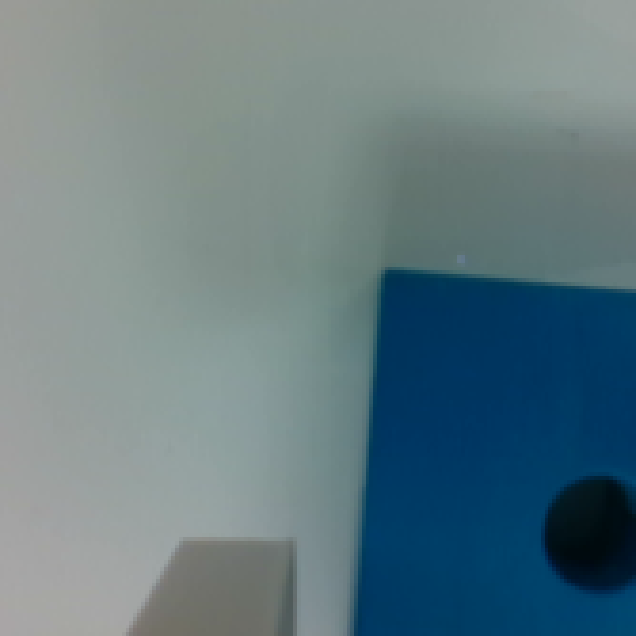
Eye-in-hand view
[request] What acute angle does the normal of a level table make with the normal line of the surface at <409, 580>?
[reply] Approx. 1 degree
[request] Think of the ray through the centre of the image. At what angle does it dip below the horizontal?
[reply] Approx. 86 degrees
